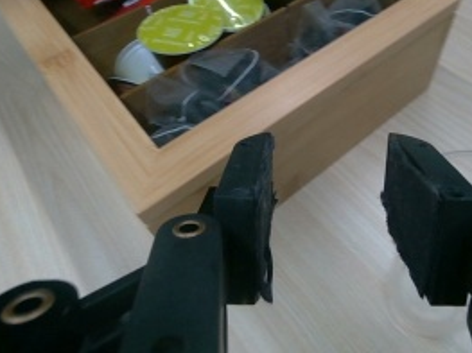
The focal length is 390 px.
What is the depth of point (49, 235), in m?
0.250
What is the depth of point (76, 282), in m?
0.232
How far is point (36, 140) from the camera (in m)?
0.296
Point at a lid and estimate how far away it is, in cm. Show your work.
Position in the image: (180, 29)
Opposite edges: (139, 37), (223, 21)
Size in pixels = sqrt((223 - 139)^2 + (37 - 21)^2) = 86 px
Actual size ≈ 5.3 cm
Distance = focal length * actual size / size in pixels = 390 * 5.3 / 86 = 24.0 cm
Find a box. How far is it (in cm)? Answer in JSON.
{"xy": [334, 95], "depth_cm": 21.7}
